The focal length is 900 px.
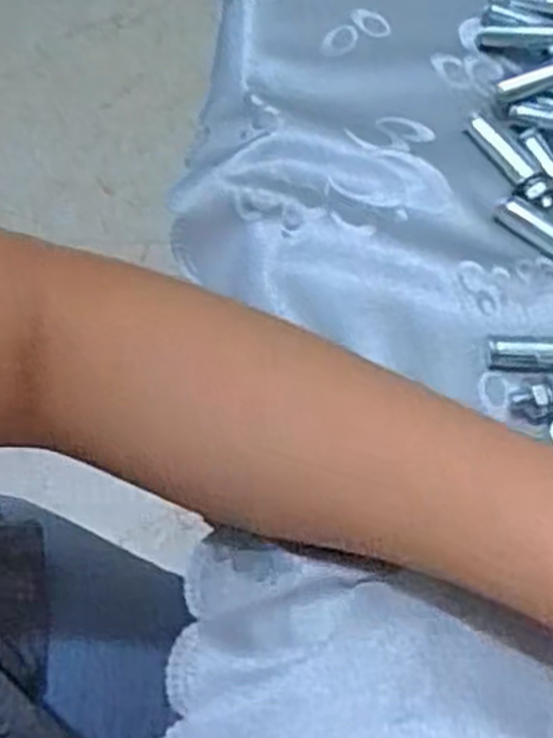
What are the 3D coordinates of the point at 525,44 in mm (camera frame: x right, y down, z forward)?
(116, -151, 411)

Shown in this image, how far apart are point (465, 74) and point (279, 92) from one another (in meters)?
0.09

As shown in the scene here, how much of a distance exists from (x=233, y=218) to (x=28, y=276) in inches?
4.11

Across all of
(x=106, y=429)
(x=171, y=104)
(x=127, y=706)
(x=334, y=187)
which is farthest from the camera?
(x=171, y=104)

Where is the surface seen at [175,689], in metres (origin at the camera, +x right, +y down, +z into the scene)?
(-0.034, 0.107, 0.313)

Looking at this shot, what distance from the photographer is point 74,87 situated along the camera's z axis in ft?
4.22

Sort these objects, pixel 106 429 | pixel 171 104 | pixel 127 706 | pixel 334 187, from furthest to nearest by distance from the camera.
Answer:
pixel 171 104, pixel 127 706, pixel 334 187, pixel 106 429

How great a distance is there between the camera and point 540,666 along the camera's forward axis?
1.029 feet

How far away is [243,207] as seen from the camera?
38.1 centimetres

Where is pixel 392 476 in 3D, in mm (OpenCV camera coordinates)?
(35, 32, 285)

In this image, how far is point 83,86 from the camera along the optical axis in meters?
1.29

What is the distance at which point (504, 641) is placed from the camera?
0.32 m

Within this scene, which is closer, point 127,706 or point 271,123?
point 271,123

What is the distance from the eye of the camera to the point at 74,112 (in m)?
1.27

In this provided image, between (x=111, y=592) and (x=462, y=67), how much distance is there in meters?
0.36

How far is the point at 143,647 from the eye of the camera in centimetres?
53.7

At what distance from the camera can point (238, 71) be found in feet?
1.35

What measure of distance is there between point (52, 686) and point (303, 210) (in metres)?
0.30

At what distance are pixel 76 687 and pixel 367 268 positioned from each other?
0.29 m

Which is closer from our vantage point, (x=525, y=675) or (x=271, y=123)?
(x=525, y=675)

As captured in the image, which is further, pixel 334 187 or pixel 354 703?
pixel 334 187

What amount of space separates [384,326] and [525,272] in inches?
2.51

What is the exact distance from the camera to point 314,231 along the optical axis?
0.37 metres
